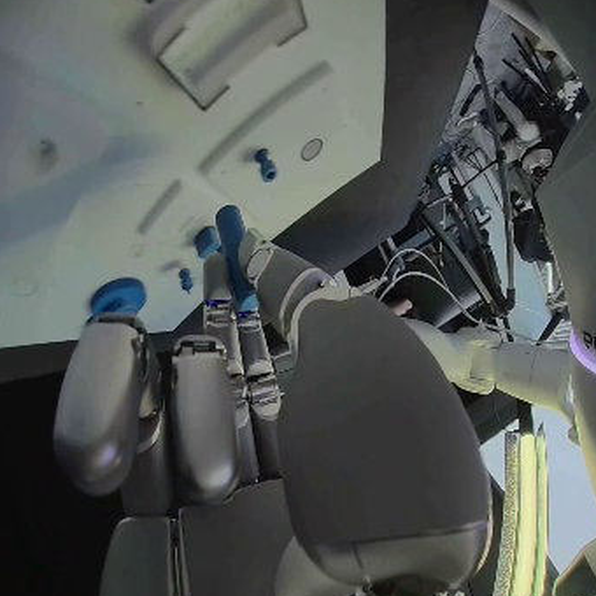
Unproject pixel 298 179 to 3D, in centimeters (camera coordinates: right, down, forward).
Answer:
(0.1, -9.9, 23.8)

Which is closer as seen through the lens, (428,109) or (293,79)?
(293,79)

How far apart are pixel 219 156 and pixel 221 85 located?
0.203 feet

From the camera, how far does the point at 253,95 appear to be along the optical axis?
0.14 metres

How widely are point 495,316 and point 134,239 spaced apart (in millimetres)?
897

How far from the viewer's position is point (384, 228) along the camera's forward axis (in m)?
0.59

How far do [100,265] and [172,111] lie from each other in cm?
12.8

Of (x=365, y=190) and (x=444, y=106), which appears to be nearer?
(x=444, y=106)

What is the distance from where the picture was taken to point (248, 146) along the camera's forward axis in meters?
0.17

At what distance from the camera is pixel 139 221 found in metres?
0.17

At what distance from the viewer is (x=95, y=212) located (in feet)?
0.42

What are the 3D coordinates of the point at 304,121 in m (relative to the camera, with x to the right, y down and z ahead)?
(0.005, -0.113, 0.172)

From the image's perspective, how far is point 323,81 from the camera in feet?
0.48

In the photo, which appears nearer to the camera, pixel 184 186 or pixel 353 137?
pixel 184 186

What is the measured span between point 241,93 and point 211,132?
0.097 feet

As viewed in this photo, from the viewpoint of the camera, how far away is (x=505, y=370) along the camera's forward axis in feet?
1.24

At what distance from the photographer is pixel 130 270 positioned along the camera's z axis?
201 millimetres

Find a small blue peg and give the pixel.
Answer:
[234,251]
